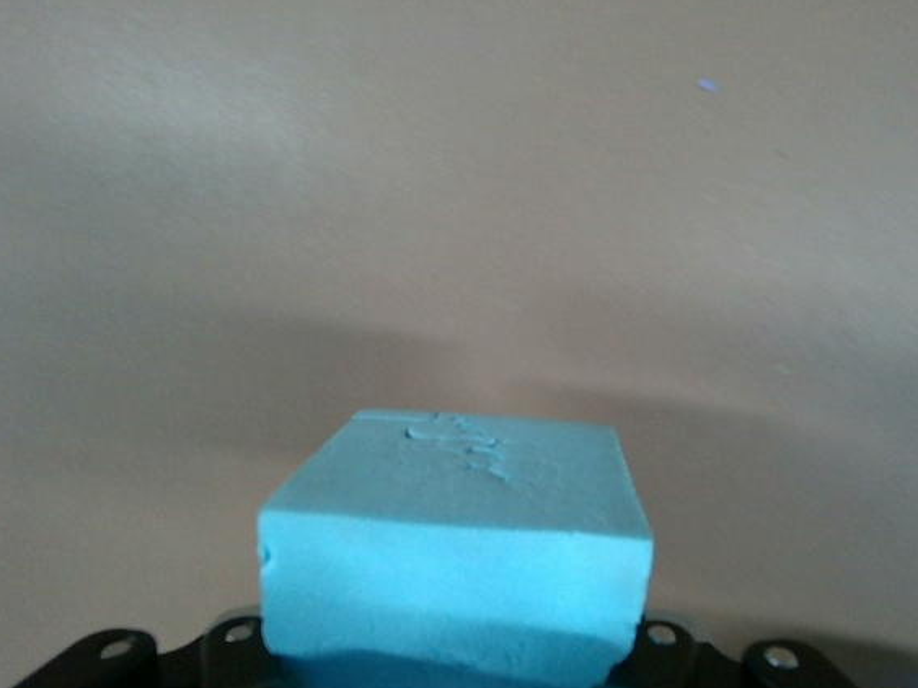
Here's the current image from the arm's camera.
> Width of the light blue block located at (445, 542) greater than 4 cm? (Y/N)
Y
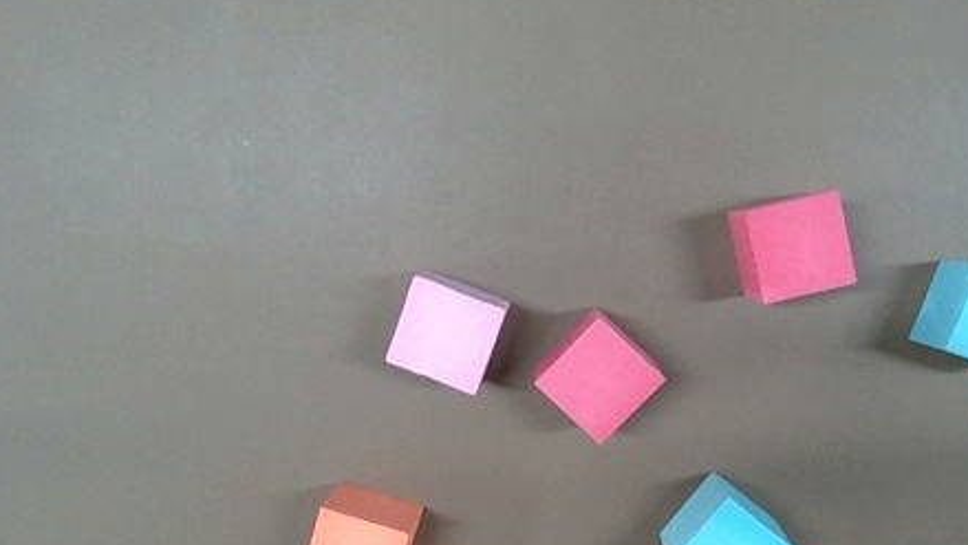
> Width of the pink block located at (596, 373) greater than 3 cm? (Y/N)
Y
